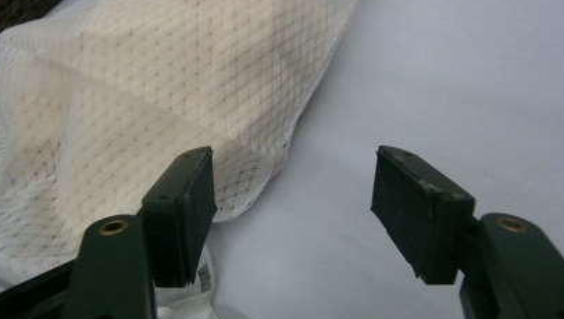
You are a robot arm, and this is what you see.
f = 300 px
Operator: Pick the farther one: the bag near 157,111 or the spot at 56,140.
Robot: spot at 56,140
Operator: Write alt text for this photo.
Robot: A dark two-jawed gripper is open over a pale surface, with white netted fabric on the left.
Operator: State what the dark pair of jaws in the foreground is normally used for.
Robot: Gripping and picking up objects
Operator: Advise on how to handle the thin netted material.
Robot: Pinch it gently and avoid snagging it
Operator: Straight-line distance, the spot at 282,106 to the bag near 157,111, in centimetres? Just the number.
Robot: 6.2
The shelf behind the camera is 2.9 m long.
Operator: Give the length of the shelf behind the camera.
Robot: 2.9 m
